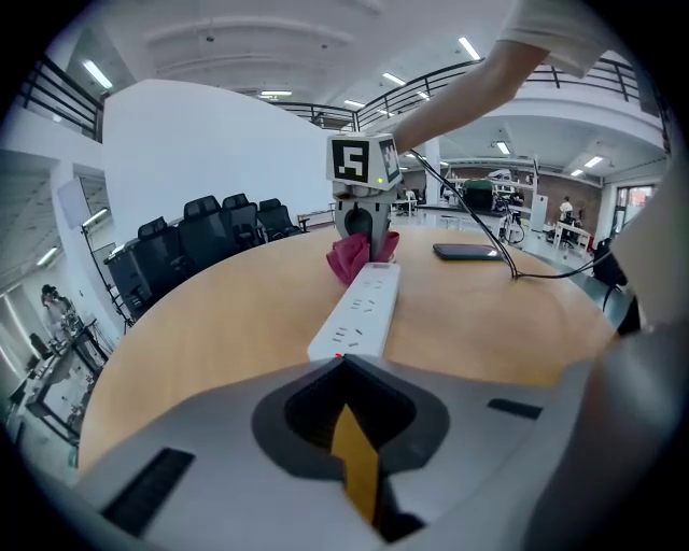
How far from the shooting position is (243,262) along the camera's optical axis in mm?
455

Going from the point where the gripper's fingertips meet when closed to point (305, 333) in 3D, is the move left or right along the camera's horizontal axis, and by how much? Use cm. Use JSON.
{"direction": "left", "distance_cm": 5.3}

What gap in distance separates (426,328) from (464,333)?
42mm

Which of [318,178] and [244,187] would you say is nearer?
[244,187]

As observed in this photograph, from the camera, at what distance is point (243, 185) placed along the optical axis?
2.091m

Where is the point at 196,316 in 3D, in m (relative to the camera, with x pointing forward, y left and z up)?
(0.220, 0.256, -0.071)

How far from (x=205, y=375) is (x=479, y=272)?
0.429 m

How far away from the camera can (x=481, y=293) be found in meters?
0.198

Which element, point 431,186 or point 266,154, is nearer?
point 266,154

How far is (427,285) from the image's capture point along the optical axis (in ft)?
0.776

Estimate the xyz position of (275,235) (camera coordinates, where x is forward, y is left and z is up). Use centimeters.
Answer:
(217.8, 98.9, 58.1)

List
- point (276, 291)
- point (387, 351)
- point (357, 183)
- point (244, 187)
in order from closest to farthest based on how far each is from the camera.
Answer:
1. point (387, 351)
2. point (357, 183)
3. point (276, 291)
4. point (244, 187)

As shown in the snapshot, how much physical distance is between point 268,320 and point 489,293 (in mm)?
318

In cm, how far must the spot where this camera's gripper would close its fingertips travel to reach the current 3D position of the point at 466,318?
14.7

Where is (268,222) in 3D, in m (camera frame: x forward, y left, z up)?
(2.329, 1.180, 0.835)

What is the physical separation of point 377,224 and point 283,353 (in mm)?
217

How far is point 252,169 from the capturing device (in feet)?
6.839

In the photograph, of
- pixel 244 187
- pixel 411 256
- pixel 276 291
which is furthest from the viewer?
pixel 244 187

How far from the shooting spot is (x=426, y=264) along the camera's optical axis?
30.6cm

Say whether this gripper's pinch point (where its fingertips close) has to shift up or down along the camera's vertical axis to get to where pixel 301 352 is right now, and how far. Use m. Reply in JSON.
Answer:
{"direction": "down", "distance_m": 0.024}

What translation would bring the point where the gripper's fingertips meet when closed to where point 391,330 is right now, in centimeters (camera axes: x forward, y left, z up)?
(5.9, -4.3, -0.7)

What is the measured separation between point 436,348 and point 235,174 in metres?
2.997

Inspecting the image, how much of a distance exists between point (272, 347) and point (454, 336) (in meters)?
0.195

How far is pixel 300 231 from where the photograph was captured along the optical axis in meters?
2.118

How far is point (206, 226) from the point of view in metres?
1.232

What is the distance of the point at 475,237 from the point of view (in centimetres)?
44.0

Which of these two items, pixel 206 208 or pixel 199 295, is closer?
pixel 199 295
